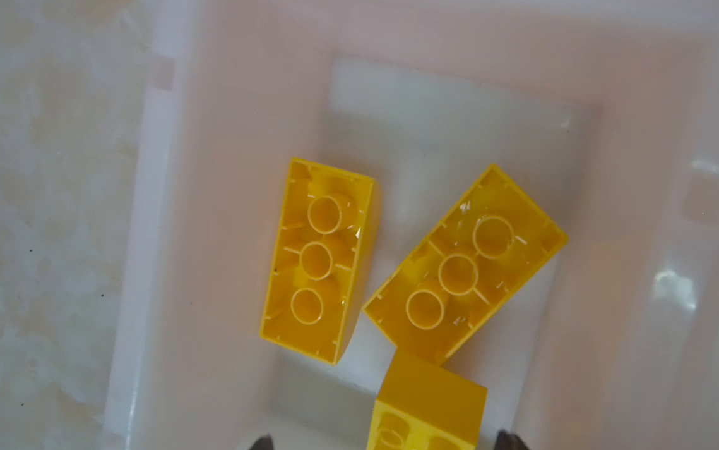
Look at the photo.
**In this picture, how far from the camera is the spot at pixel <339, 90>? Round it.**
17 cm.

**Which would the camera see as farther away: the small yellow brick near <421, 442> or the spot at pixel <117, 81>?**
The spot at pixel <117, 81>.

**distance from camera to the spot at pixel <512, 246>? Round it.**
13 cm.

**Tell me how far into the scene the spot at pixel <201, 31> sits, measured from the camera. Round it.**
10 cm.

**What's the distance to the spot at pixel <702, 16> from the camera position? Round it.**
7 cm.

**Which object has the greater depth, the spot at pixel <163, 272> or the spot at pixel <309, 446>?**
The spot at pixel <309, 446>.

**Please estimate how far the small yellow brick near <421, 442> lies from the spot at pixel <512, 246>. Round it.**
6 cm.

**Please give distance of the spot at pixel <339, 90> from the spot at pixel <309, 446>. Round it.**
13 cm.

